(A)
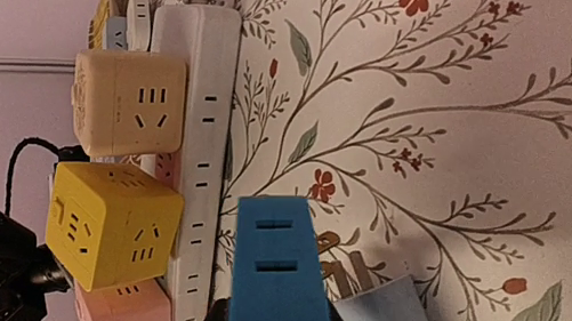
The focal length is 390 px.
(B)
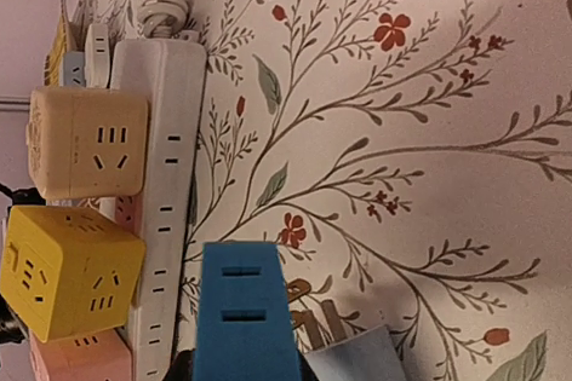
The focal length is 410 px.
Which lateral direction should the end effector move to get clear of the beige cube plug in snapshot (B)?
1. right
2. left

1.

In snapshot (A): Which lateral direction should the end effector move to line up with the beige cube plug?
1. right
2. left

2.

